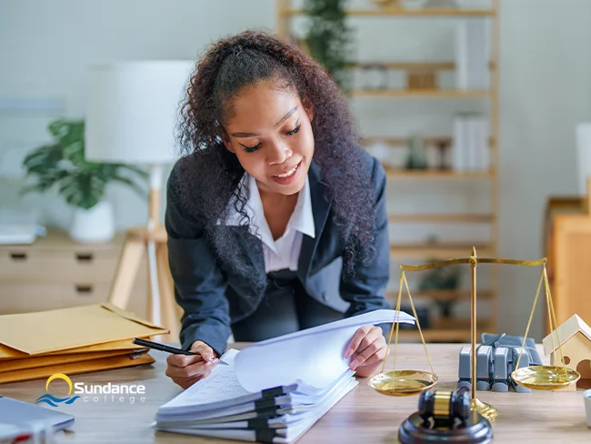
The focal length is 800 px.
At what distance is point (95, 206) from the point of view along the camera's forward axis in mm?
3492

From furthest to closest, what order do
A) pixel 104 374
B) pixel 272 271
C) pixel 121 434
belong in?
pixel 272 271
pixel 104 374
pixel 121 434

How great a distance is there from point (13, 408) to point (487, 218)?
2.82 m

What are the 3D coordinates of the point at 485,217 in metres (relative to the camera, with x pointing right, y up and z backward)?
(0.87, 0.02, -3.69)

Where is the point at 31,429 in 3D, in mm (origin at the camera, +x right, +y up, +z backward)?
(-359, -282, -1089)

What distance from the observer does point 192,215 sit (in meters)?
1.66

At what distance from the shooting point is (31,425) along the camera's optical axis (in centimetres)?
112

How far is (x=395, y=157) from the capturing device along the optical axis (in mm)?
3904

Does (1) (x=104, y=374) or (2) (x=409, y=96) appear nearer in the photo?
(1) (x=104, y=374)

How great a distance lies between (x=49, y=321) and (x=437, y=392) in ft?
2.66

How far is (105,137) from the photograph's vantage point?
2.65 m

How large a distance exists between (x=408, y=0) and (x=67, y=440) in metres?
3.07

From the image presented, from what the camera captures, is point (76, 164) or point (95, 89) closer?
point (95, 89)

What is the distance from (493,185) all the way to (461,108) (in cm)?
42

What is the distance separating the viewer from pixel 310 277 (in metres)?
1.84

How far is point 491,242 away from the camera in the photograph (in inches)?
145

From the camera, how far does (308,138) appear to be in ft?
4.95

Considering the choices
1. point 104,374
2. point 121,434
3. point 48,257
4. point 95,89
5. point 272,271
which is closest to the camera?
point 121,434

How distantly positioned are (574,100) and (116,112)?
2.24 meters

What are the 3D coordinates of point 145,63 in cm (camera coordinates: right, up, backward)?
(-49, 52, -263)

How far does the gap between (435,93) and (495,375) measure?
240 cm

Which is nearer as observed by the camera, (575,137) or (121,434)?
(121,434)

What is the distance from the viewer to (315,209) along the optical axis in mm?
1708
